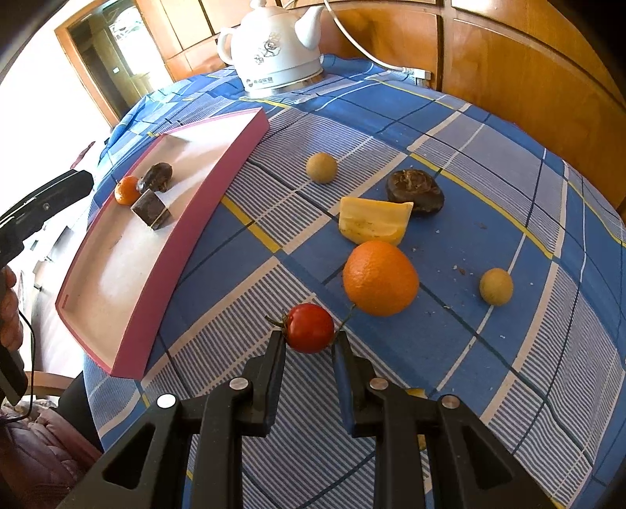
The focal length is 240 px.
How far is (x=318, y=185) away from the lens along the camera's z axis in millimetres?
194

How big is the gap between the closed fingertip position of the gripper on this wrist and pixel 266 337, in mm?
29

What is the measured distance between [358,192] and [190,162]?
8.54 inches

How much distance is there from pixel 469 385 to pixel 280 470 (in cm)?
12.0

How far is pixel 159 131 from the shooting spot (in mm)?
363

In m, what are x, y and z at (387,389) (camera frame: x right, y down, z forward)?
(0.028, 0.041, 0.075)

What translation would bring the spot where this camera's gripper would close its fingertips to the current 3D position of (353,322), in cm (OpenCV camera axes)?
(2.6, -0.8, 0.9)

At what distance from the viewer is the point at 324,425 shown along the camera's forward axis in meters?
0.113

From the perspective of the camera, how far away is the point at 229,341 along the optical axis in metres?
0.143

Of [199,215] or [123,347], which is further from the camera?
[199,215]

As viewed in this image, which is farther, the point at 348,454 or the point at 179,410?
the point at 348,454

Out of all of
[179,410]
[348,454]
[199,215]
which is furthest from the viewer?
[199,215]

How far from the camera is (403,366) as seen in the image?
0.122 meters

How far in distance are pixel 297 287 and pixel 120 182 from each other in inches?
10.77

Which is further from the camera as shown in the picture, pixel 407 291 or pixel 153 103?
pixel 153 103

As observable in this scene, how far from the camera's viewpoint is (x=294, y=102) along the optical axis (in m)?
0.277

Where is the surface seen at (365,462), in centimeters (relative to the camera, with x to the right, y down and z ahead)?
(3.1, 10.3, 9.8)

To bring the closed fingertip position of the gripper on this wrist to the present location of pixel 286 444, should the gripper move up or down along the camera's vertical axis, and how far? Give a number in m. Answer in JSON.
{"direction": "down", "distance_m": 0.059}

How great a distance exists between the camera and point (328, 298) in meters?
0.148

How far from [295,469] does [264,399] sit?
0.072m

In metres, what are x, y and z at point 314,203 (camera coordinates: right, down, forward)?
(0.005, -0.055, 0.185)

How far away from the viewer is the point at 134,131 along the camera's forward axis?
1.646 ft

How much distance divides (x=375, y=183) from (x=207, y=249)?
14.8 centimetres

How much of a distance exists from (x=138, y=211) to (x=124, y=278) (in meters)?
0.068

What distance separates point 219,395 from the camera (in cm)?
7.1

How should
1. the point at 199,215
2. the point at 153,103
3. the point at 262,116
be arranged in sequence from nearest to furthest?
the point at 199,215
the point at 262,116
the point at 153,103

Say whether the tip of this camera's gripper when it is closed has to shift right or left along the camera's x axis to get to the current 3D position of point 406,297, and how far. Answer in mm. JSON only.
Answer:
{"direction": "right", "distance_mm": 48}
